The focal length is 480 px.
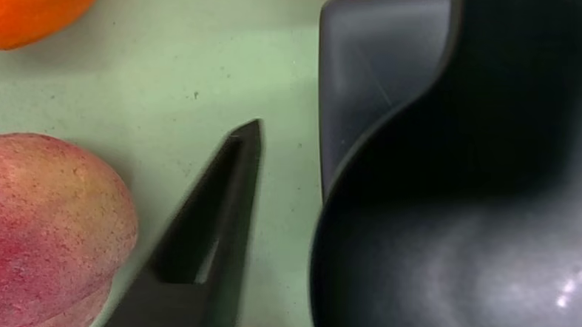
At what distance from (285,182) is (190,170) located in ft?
0.116

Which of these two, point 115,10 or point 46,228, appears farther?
point 115,10

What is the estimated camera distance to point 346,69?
0.477 feet

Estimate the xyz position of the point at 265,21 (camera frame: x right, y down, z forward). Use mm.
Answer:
(-9, -51, 175)

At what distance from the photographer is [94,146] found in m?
0.184

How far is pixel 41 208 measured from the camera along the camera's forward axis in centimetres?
12.9

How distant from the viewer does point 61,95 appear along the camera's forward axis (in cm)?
18.5

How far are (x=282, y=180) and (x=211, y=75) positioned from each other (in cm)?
4.6

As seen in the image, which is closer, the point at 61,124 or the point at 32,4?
the point at 32,4

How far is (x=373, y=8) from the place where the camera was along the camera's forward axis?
14.6 centimetres

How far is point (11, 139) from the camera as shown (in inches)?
5.69

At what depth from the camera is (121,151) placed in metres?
0.183

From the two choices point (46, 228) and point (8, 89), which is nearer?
point (46, 228)

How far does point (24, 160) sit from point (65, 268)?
3.2cm

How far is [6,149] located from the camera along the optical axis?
0.138m

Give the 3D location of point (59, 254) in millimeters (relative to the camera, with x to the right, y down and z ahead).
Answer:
(-59, 23, 128)

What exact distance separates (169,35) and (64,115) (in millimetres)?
49

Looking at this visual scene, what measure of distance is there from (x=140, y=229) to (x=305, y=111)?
0.246ft

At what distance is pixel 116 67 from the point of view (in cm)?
18.2

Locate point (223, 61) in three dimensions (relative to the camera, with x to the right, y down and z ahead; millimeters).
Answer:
(-24, -37, 177)

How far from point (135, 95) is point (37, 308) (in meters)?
0.084
